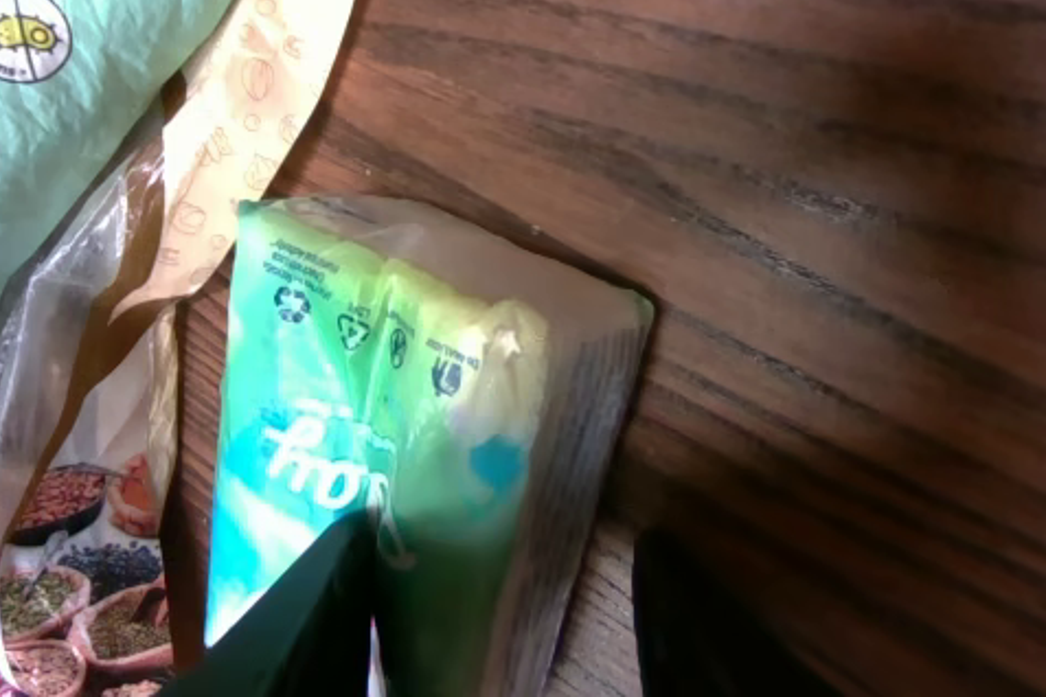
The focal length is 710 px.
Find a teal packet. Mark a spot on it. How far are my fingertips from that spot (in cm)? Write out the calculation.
Where the fingertips would meet: pixel (520, 560), depth ≈ 9.5 cm
Teal packet: pixel (433, 353), depth ≈ 7.7 cm
Forward = object depth − fingertip depth = 7.7 − 9.5 = -1.8 cm
Right of the fingertips ≈ -0.9 cm
Down from the fingertips ≈ -2.9 cm
Total distance = √(forward² + right² + down²) = √((-1.8)² + (-0.9)² + (-2.9)²) = 3.5 cm
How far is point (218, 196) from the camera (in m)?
0.112
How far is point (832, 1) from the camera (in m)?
0.077
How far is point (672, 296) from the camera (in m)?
0.091
